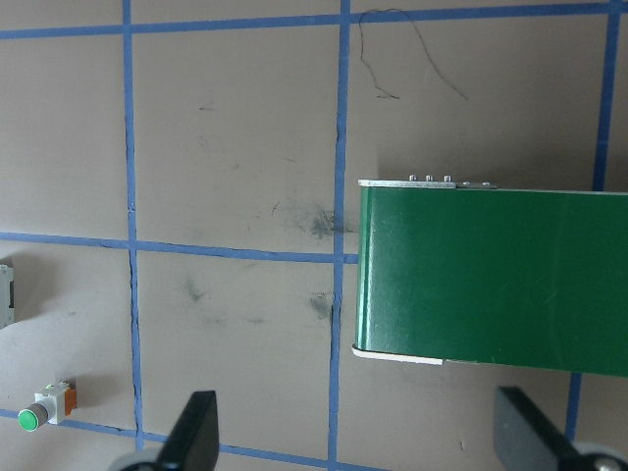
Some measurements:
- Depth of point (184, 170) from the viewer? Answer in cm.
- About 50.3 cm
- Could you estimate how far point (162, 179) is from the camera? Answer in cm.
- About 51.0 cm
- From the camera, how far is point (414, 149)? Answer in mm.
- About 450 mm
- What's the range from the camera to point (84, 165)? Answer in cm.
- About 52.8 cm
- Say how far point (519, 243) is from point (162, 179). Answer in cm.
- About 37.4 cm
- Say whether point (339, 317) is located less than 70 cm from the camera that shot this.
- Yes
